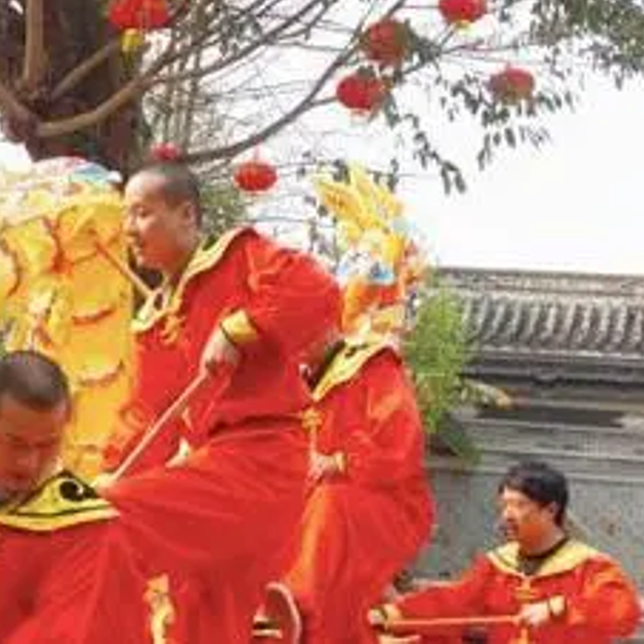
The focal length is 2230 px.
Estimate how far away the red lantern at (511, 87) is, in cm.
1043.8
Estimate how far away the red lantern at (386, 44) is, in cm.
1041.4
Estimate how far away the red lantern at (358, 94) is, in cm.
1021.1
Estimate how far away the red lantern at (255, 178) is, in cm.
902.3
